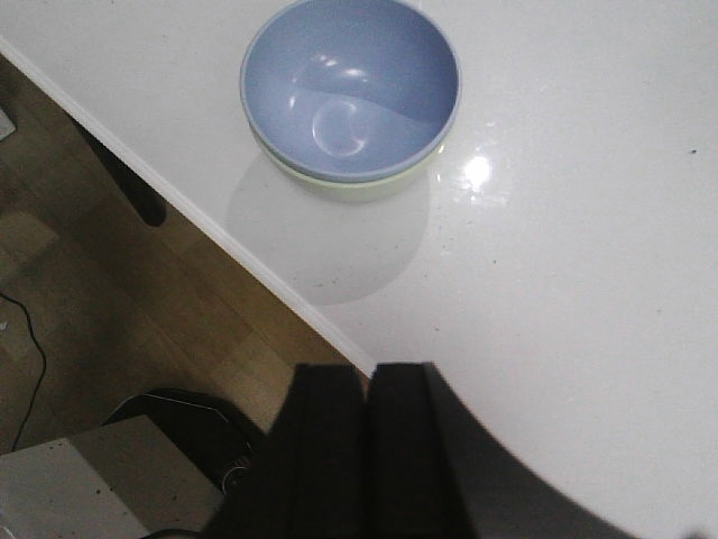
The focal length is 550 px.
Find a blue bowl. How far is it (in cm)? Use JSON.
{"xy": [350, 81], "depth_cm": 39.7}
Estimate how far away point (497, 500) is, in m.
0.07
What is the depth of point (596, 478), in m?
0.31
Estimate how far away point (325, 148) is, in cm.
38.9
